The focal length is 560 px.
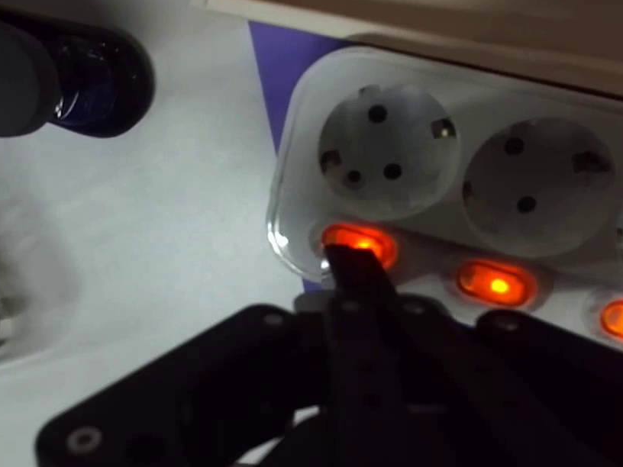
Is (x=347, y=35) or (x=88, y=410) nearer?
(x=88, y=410)

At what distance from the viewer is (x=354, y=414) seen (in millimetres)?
87

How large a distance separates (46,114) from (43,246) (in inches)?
3.68

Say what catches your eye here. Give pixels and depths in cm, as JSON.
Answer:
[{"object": "adapter", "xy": [446, 211], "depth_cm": 17.2}]

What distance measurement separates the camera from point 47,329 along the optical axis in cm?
24.5

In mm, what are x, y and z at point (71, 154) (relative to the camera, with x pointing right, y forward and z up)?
(-97, 218, 32)

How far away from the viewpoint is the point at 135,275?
232 millimetres

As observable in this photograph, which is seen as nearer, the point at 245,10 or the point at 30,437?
the point at 245,10

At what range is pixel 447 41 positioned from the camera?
17.4 cm

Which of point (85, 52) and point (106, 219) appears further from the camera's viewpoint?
point (106, 219)

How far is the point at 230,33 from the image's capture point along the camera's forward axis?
19.8cm

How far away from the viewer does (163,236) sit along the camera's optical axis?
0.739 ft

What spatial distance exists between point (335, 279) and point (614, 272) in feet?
0.272

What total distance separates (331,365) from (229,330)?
2.6 cm

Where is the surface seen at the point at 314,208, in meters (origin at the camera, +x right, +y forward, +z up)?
(0.001, 0.176, 0.008)

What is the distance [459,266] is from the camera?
0.577 ft

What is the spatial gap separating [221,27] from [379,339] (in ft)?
0.443

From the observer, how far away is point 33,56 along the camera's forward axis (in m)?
0.151
